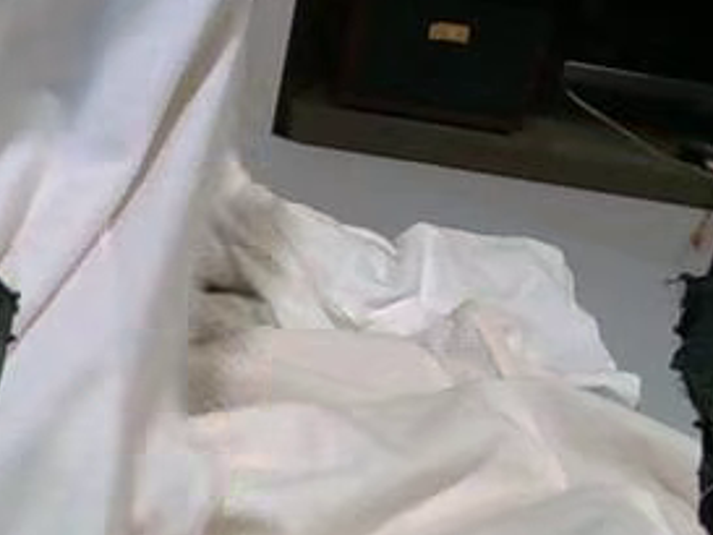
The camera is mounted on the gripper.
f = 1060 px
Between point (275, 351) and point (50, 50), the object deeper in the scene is point (275, 351).
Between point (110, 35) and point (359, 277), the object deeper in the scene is point (359, 277).
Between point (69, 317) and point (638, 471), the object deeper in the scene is point (638, 471).
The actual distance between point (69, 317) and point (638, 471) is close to 0.186 meters.
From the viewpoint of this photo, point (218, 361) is 0.377 meters away.
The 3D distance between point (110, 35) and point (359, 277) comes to 0.193 meters.
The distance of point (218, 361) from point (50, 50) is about 0.136 meters.
